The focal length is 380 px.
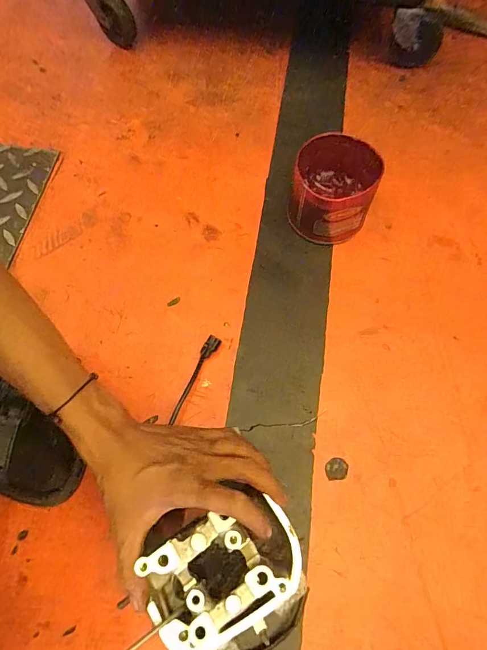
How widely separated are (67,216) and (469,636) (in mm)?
622

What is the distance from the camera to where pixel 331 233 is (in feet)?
1.513

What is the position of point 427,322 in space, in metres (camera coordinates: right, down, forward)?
(0.216, -0.003, 0.443)

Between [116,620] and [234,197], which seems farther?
[234,197]

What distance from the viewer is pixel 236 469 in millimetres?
295

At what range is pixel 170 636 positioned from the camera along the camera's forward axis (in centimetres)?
27.7

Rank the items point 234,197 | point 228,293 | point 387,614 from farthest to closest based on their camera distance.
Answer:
point 234,197, point 228,293, point 387,614

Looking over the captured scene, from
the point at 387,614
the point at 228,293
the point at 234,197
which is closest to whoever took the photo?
the point at 387,614

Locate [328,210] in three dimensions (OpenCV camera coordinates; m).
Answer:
(0.095, -0.127, 0.422)

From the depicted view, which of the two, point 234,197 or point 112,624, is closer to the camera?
point 112,624

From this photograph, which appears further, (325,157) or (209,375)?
(325,157)

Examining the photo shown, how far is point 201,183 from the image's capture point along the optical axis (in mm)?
526

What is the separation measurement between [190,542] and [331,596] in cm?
15.8

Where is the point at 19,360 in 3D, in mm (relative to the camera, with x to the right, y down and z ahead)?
(-160, 25, 270)

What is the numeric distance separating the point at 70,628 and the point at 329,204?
0.475 metres

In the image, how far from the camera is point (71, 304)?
0.457 m

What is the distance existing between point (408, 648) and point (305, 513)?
131 millimetres

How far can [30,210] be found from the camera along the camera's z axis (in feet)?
1.670

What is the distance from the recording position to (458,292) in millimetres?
457

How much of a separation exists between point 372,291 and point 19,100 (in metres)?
0.632

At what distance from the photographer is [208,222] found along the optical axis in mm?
496

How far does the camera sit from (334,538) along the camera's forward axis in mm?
354

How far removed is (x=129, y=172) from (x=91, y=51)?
0.291 metres
